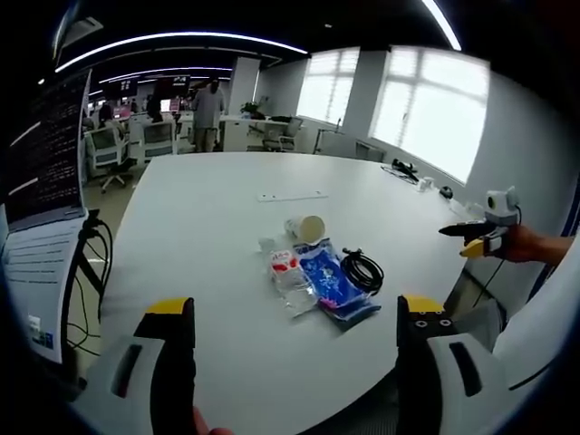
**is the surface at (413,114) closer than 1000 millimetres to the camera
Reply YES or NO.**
NO

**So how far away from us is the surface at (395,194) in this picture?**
987 millimetres

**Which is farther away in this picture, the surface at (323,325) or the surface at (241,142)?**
The surface at (241,142)

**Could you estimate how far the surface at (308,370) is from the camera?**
216 millimetres

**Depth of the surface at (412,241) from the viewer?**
582 millimetres

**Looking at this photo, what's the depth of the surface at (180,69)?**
3763 millimetres

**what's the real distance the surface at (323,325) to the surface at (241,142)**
3350 millimetres

